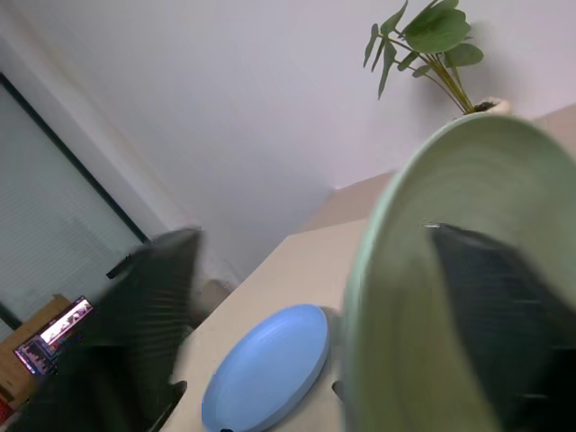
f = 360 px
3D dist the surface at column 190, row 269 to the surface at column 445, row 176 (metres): 0.095
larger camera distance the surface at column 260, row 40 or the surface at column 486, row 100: surface at column 260, row 40
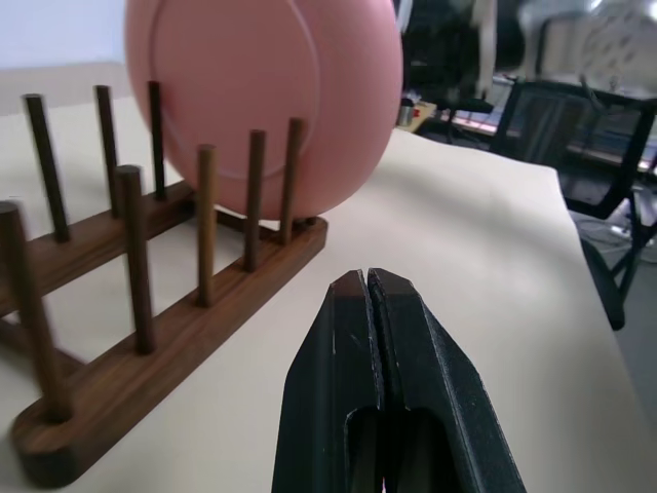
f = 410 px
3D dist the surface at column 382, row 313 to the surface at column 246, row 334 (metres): 0.146
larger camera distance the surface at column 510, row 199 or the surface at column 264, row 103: surface at column 510, row 199
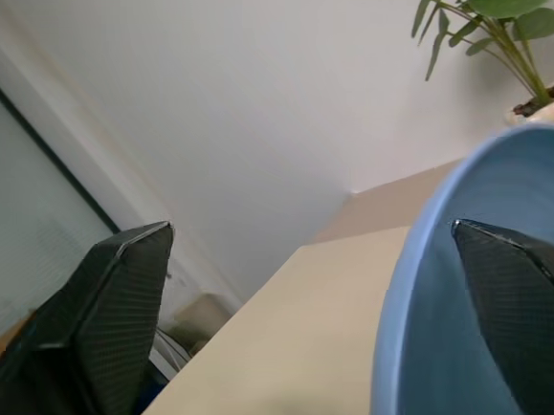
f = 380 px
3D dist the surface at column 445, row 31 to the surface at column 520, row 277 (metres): 0.516
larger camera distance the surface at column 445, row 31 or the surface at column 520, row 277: surface at column 445, row 31
